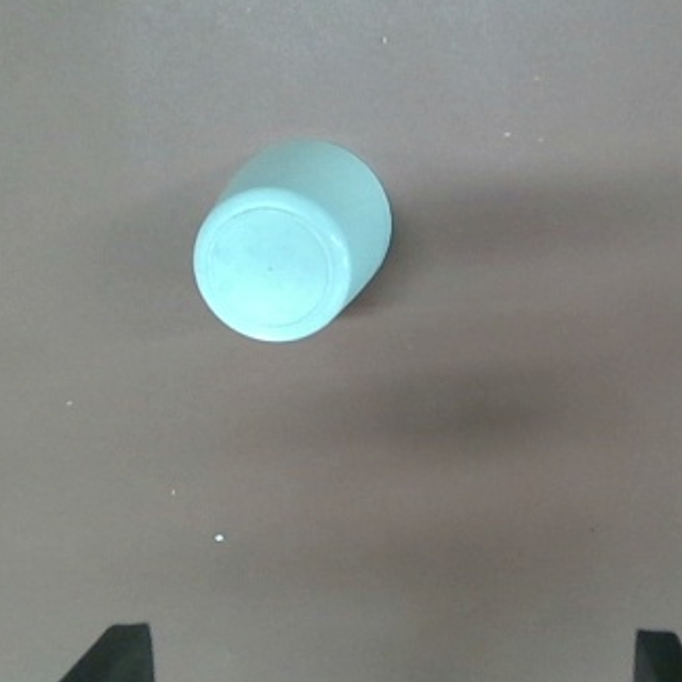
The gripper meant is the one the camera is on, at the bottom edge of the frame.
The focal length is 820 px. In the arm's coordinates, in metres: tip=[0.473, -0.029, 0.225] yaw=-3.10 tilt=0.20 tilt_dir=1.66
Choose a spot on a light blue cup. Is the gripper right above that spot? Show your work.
Light blue cup: pixel (293, 238)
Spot straight below the gripper: (422, 328)
Offset right in the image ≈ -0.043 m
Offset up in the image ≈ 0.058 m
Image right, in the arm's axes = (cos(yaw), sin(yaw)) = (cos(-3.10), sin(-3.10)) = (-0.999, -0.042)
Image up, in the arm's axes = (-sin(yaw), cos(yaw)) = (0.042, -0.999)
Move = offset right × image right + offset up × image up = -0.043 × (-0.999, -0.042) + 0.058 × (0.042, -0.999) = (0.045, -0.056) m
New position = tip + move = (0.473, -0.029) + (0.045, -0.056) = (0.518, -0.085) m
Distance to move = √(0.045² + (-0.056)²) = 0.072 m
Lined up (within 0.02 m)? 0.072 ≥ 0.02, so no
